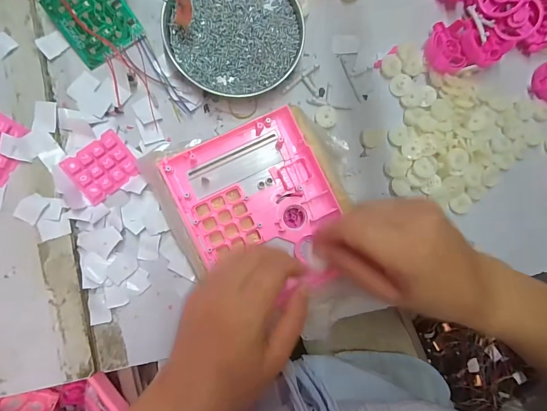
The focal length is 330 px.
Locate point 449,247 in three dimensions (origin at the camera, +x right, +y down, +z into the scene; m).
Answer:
(0.110, 0.026, 0.206)

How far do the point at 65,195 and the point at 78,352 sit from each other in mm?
148

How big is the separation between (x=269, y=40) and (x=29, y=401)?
701 millimetres

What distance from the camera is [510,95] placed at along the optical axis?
0.372 metres

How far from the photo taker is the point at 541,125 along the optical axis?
380 mm

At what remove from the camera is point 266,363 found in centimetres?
21.9

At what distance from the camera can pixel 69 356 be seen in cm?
30.9

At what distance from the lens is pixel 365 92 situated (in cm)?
35.9

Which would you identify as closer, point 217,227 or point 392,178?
point 217,227

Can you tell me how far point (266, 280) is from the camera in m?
0.224

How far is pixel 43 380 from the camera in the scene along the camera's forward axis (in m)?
0.307

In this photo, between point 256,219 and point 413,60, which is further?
point 413,60

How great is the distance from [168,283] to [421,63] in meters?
0.358

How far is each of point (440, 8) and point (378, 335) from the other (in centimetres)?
39.6

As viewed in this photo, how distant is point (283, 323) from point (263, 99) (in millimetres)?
228

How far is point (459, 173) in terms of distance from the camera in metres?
0.354

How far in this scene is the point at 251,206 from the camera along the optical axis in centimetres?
31.2

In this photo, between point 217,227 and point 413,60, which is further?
point 413,60

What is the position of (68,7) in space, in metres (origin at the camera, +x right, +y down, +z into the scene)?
(-0.196, -0.189, 0.315)

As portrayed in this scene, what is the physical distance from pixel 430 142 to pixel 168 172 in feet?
0.879

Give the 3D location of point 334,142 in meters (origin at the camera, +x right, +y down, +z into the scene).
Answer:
(0.062, -0.065, 0.336)
